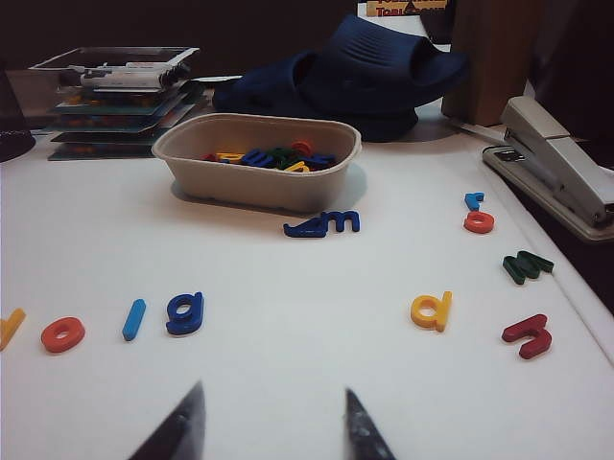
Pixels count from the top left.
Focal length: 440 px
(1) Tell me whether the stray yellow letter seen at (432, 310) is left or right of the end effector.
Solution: The answer is right.
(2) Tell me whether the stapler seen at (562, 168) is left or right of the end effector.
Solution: The answer is right.
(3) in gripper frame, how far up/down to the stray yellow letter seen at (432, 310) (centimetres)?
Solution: It's 11.3 cm down.
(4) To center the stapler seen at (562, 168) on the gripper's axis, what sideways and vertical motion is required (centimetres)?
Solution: You'd move 20.5 cm right and 6.1 cm down.
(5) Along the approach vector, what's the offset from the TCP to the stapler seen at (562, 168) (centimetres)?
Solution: It's 26.8 cm.
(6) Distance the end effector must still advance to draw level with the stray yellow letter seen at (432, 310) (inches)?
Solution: Still 6.1 in.
